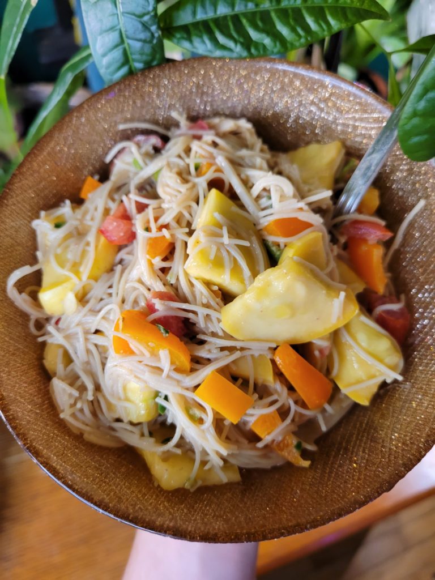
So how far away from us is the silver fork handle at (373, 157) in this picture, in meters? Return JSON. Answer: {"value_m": 0.266}
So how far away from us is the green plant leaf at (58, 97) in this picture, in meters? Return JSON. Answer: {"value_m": 0.318}
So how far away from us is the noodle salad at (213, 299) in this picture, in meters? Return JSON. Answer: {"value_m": 0.274}
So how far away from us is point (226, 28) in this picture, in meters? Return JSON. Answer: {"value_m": 0.285}
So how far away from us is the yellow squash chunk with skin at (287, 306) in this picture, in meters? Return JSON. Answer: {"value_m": 0.255}
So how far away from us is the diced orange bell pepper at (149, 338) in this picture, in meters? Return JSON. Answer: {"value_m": 0.259}
